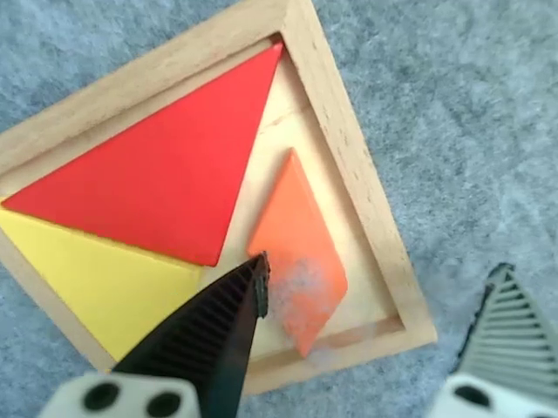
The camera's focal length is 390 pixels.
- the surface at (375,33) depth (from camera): 104 mm
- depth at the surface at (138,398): 72 mm
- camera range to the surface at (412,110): 112 mm
